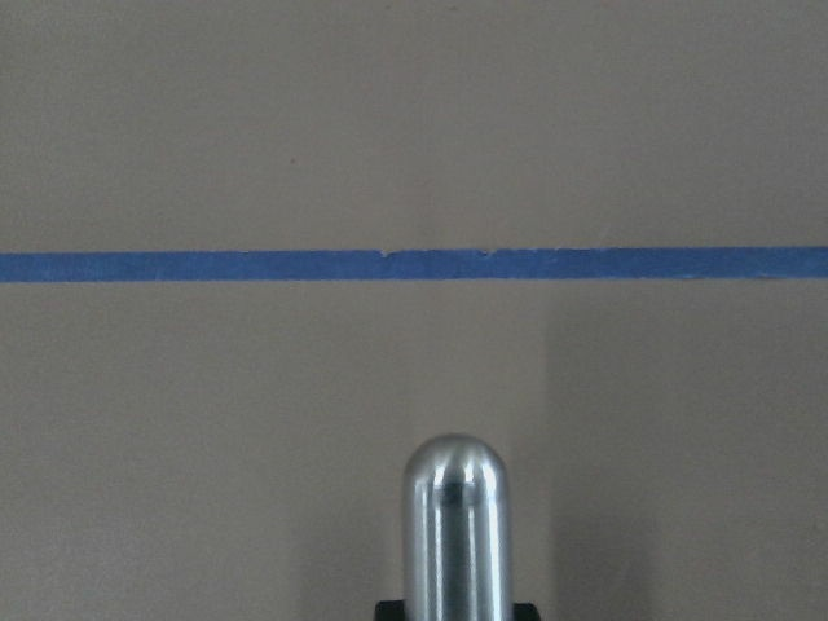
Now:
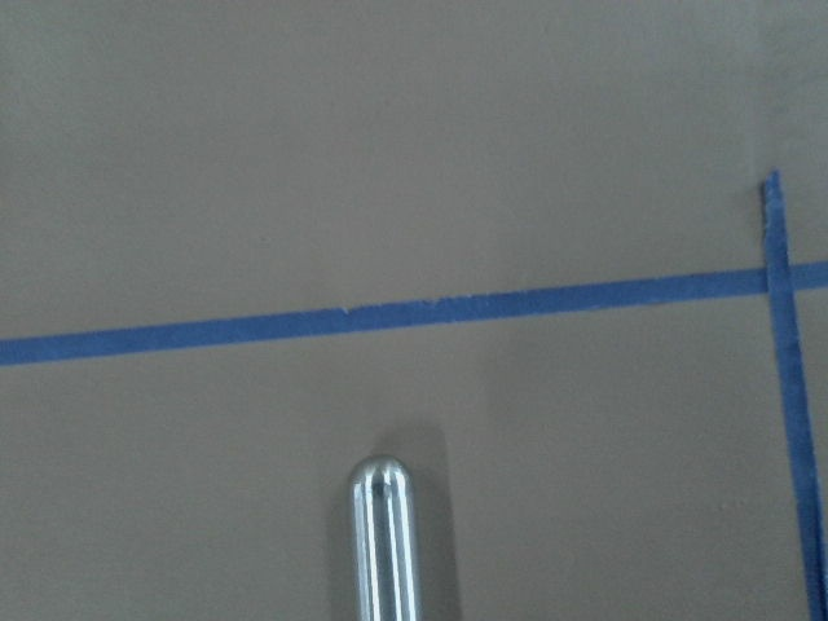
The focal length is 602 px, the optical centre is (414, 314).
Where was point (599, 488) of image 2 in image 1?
[664, 491]
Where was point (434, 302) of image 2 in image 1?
[490, 252]
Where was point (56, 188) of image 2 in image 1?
[56, 79]
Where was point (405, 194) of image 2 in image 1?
[468, 117]
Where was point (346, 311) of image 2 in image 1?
[383, 254]
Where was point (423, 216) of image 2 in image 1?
[487, 146]
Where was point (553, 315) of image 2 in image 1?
[634, 281]
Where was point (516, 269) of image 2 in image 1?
[595, 221]
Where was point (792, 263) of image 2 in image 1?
out of view
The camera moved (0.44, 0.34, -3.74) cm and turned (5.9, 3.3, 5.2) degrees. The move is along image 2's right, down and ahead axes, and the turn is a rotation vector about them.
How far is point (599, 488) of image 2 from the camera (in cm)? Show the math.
In image 1: (664, 491)
Lens distortion: small
With the camera's turn undone = (664, 491) rotated by (-5.9, -3.3, -5.2) degrees = (650, 533)
Disparity in x = 650 − 599 = 51 px
Pixels from centre = 650 − 414 = 236 px
Depth = (focal length × move right − pixels from centre × move ahead) / disparity = (602 × 0.44 − 236 × (-3.74)) / 51 = (264.88 − (-882.64)) / 51 = 1147.52 / 51 = 22.5 cm
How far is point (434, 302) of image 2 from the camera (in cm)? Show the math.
In image 1: (490, 252)
Lens distortion: small
With the camera's turn undone = (490, 252) rotated by (-5.9, -3.3, -5.2) degrees = (452, 309)
Disparity in x = 452 − 434 = 18 px
Pixels from centre = 452 − 414 = 38 px
Depth = (focal length × move right − pixels from centre × move ahead) / disparity = (602 × 0.44 − 38 × (-3.74)) / 18 = (264.88 − (-142.12)) / 18 = 407 / 18 = 22.6 cm
